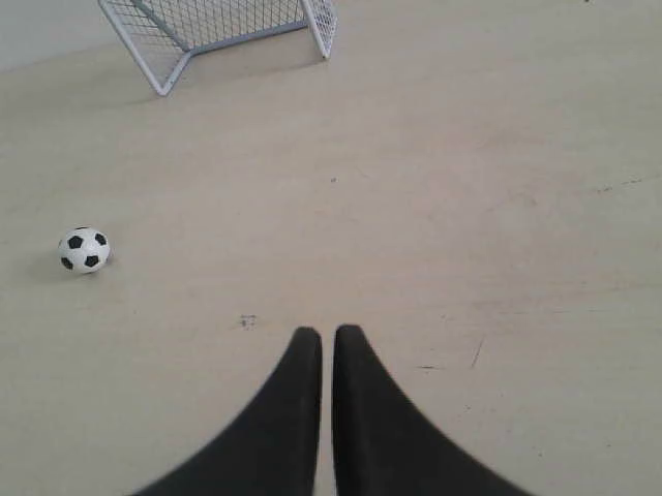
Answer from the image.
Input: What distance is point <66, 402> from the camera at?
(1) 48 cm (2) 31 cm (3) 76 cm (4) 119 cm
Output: 2
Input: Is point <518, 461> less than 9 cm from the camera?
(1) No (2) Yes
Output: 1
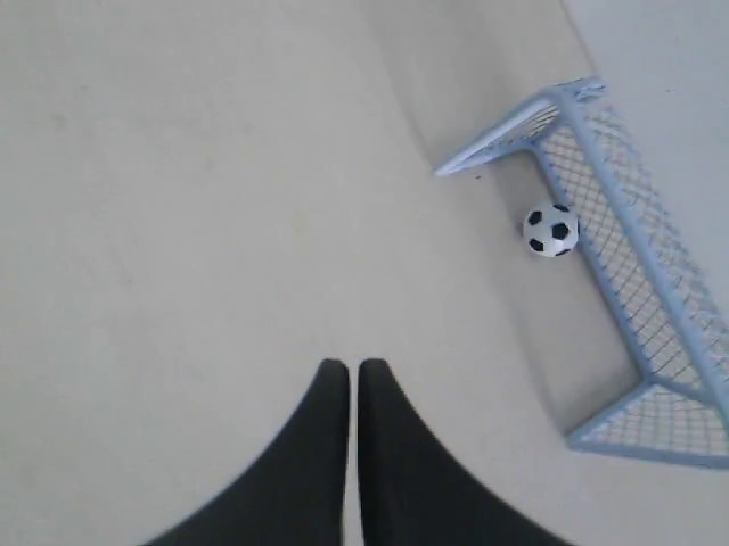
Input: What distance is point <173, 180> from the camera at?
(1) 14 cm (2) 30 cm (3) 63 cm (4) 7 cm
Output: 2
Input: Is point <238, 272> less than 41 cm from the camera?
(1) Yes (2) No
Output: 1
